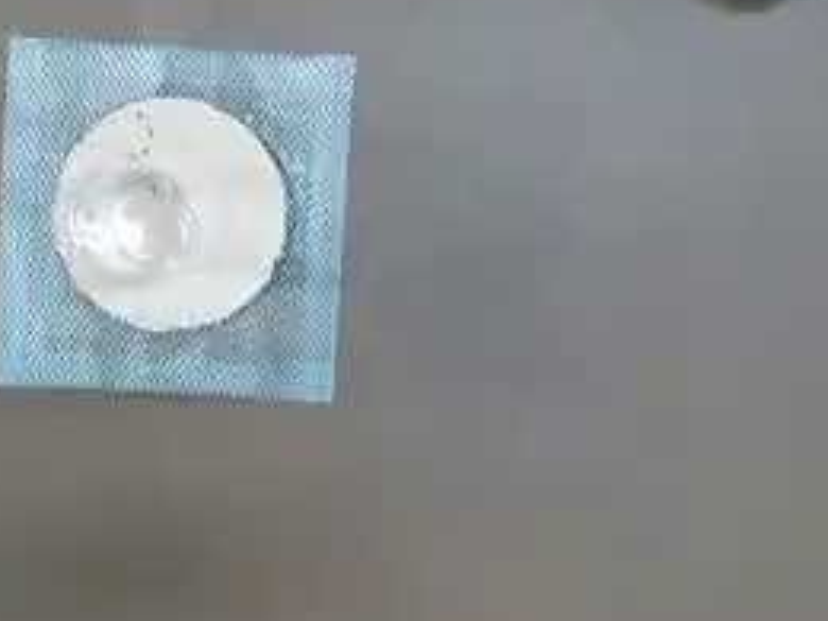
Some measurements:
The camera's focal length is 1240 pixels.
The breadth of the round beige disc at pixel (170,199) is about 8 cm.
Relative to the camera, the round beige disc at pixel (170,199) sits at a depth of 44 cm.
